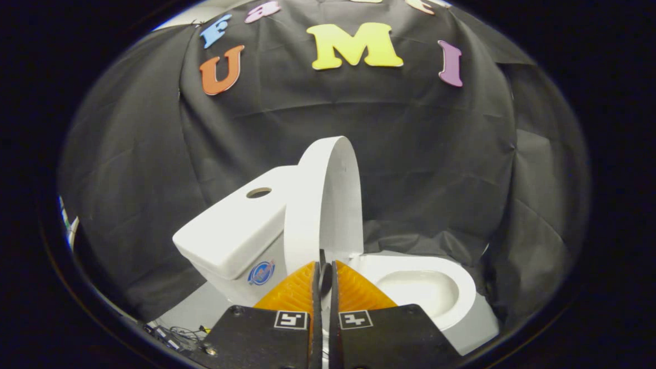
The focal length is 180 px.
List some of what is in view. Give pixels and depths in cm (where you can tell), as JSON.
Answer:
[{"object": "toilet", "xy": [416, 287]}, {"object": "tank", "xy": [234, 233], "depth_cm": 18.9}, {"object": "lid", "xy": [324, 203]}]

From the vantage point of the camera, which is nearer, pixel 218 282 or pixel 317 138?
pixel 218 282

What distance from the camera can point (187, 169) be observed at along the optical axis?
0.827 metres

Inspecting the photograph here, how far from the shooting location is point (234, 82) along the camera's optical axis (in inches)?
26.97

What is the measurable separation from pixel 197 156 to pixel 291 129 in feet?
2.076

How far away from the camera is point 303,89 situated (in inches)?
27.68

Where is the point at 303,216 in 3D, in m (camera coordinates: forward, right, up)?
(0.140, -0.020, -0.029)

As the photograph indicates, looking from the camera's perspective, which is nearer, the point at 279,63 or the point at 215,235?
the point at 215,235

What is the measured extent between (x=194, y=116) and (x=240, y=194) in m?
0.934

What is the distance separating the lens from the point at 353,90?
0.673m

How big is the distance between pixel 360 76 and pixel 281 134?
0.491 metres

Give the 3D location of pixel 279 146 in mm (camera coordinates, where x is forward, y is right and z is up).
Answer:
(865, -242, 222)

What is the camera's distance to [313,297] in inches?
3.40

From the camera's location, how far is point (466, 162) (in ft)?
2.322

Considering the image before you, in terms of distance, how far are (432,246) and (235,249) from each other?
1.202 meters

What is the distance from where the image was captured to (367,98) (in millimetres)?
684

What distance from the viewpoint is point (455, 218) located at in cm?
86.1

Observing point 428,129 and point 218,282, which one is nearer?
point 218,282
